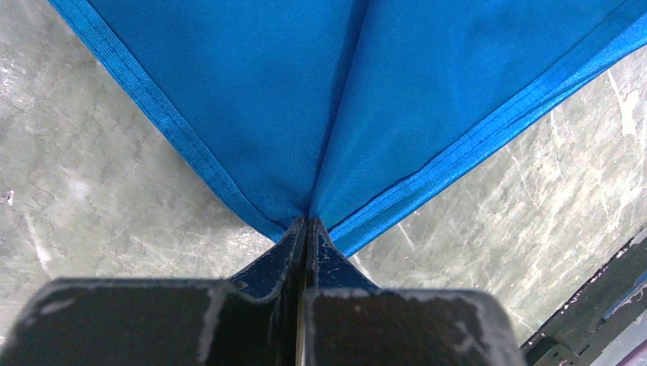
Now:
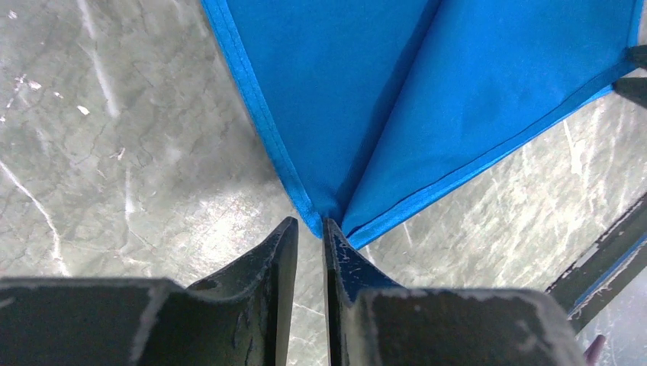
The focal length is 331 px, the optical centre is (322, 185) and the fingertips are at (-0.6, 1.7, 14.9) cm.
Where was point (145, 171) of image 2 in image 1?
[49, 212]
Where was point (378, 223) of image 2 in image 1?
[356, 225]
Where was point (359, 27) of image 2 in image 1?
out of view
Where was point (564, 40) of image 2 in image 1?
out of view
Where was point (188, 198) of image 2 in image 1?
[114, 235]
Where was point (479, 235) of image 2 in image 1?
[501, 225]
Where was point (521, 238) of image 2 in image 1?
[558, 220]
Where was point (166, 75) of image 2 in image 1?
[37, 94]
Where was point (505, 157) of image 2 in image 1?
[527, 128]
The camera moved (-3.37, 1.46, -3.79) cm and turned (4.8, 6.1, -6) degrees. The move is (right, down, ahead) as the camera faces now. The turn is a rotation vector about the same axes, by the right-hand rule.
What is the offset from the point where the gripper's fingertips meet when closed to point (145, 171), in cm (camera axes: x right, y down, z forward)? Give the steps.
In image 1: (49, 212)
Lens distortion: small
Without the rotation = (49, 212) rotated by (-4.8, -6.1, 6) degrees = (-22, 210)
Disparity in x = -22 - 145 = -167 px
Pixels from centre = -22 - 322 = -344 px
Depth = (focal length · move right - pixels from centre · move ahead) / disparity = (331 · (-3.37) - (-344) · (-3.79)) / (-167) = (-1115.47 - 1303.76) / (-167) = -2419.23 / (-167) = 14.5 cm
Right of the camera = (x - centre x) · depth / focal length = (145 - 322) · 14.5 / 331 = -7.8 cm
Down from the camera = (y - centre y) · depth / focal length = (171 - 185) · 14.5 / 331 = -0.6 cm
Offset = (right, down, depth) - fingertips = (-7.8, -0.6, 14.5) - (-0.6, 1.7, 14.9) = (-7.2, -2.3, -0.4) cm
Would closing now pinch that exact spot? no
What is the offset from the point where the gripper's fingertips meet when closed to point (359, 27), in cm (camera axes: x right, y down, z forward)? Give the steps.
In image 1: out of view, so can't triangulate
Depth ≈ 15.5 cm
Right of the camera = (x - centre x) · depth / focal length = (359 - 322) · 15.5 / 331 = 1.7 cm
Down from the camera = (y - centre y) · depth / focal length = (27 - 185) · 15.5 / 331 = -7.4 cm
Offset = (right, down, depth) - fingertips = (1.7, -7.4, 15.5) - (-0.6, 1.7, 14.9) = (2.3, -9.1, 0.6) cm
Would closing now pinch that exact spot? no
